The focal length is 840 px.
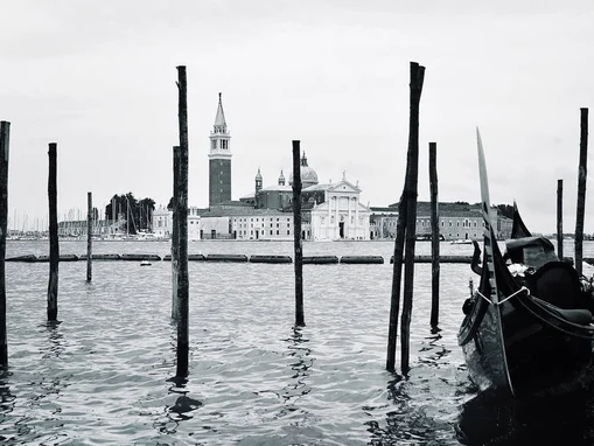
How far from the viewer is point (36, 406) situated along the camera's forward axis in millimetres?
8579

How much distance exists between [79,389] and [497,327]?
4.75 m

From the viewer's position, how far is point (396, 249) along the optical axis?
10.7 meters

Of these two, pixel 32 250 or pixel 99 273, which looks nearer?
pixel 99 273

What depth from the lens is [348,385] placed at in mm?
9903

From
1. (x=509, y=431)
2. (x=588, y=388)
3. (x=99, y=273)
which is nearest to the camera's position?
(x=509, y=431)

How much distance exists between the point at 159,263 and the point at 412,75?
1459 inches

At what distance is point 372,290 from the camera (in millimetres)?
26296

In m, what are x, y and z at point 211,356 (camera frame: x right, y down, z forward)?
(-1.21, 1.89, 11.82)

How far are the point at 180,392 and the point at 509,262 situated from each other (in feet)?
15.5

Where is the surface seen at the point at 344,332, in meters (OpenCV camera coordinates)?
(0.85, 1.94, 14.90)

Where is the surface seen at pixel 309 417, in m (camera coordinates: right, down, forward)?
(0.13, 1.95, 8.38)

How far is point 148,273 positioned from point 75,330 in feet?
68.0

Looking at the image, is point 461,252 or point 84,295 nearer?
point 84,295

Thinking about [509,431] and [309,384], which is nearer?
[509,431]

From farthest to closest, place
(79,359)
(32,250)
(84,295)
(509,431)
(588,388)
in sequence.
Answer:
(32,250) > (84,295) > (79,359) > (588,388) > (509,431)

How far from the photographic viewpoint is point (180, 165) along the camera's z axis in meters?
9.79

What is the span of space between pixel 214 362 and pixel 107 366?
1.41 m

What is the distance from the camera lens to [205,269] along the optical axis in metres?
38.9

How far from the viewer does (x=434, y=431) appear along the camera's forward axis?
307 inches

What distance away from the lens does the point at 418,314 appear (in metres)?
17.7

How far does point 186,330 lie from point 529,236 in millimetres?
4944

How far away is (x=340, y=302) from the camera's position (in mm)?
21272
